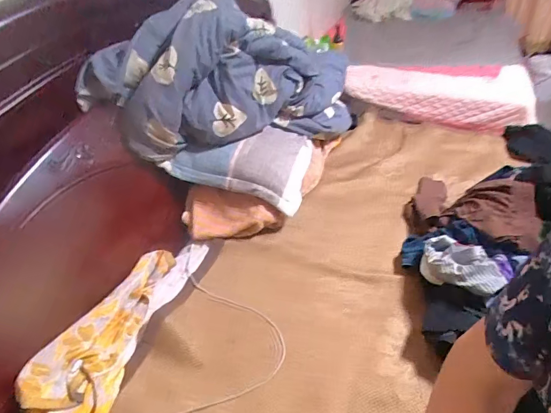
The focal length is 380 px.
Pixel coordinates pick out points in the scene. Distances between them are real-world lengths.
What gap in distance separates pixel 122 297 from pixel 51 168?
1.213 feet

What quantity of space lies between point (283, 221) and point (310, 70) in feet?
1.815

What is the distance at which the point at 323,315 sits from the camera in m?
1.014

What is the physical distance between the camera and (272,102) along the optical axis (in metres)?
1.317

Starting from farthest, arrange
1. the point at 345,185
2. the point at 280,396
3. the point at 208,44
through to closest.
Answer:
the point at 345,185 → the point at 208,44 → the point at 280,396

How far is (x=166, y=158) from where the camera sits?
1188 mm

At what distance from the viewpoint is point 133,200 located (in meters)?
1.170

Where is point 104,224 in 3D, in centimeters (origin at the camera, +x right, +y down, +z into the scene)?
(-47.2, 5.2, 112.0)

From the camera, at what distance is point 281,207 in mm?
1220

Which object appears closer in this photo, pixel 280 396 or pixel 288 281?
pixel 280 396

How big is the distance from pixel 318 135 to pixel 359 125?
0.252 metres

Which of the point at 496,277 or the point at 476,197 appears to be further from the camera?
the point at 476,197

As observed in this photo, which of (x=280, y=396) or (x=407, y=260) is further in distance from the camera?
(x=407, y=260)

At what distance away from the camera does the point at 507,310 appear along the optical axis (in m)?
0.304

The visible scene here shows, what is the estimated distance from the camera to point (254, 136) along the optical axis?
1.245m

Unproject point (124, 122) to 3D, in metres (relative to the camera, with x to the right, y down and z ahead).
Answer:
(-0.405, -0.227, 1.081)

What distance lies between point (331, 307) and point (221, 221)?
1.538 feet

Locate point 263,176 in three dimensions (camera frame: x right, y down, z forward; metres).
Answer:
(-0.035, -0.095, 1.235)

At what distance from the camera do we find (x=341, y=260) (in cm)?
116.7

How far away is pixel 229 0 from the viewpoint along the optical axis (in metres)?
1.242

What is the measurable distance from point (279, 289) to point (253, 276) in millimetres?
100

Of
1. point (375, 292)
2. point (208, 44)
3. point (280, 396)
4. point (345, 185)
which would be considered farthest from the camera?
point (345, 185)

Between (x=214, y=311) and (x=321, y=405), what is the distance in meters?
0.366
